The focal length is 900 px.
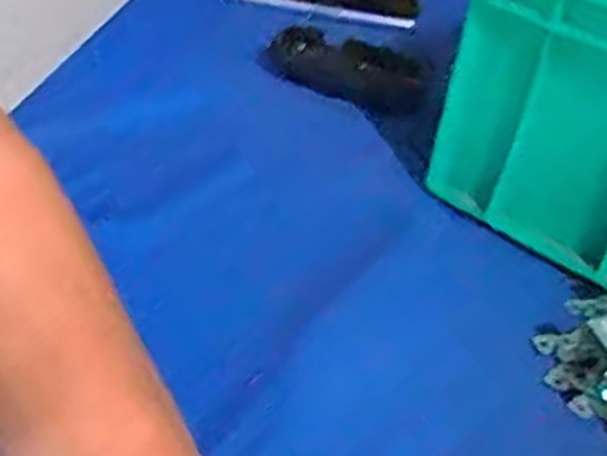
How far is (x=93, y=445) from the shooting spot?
10.87 inches

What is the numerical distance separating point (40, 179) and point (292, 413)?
295 millimetres

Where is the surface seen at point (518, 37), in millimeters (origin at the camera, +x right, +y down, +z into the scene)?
(106, -95, 464)

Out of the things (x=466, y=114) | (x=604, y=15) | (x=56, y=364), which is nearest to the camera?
(x=56, y=364)

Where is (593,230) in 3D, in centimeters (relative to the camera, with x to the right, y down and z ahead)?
(14.8, 0.2, 47.9)

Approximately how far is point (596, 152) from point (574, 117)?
0.021 meters

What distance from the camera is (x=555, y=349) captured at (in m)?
0.437

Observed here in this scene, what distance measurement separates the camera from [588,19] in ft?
1.439

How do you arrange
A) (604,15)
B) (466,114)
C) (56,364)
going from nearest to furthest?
(56,364) < (604,15) < (466,114)

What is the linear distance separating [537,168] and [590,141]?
32 millimetres

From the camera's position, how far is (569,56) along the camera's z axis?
0.453 m

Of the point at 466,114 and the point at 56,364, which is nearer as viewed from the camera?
the point at 56,364

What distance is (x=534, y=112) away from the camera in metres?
0.475

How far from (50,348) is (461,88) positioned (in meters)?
0.294

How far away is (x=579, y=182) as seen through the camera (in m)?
0.475

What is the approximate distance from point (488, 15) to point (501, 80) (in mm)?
34

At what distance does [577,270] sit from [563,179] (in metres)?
0.049

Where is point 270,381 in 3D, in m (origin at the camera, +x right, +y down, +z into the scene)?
(-0.024, 0.107, 0.622)

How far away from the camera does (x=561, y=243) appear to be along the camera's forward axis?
0.491 metres

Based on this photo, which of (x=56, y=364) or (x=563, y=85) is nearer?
(x=56, y=364)

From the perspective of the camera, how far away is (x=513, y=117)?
1.589 feet

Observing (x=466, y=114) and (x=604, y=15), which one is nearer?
(x=604, y=15)

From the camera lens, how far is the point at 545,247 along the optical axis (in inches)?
19.56
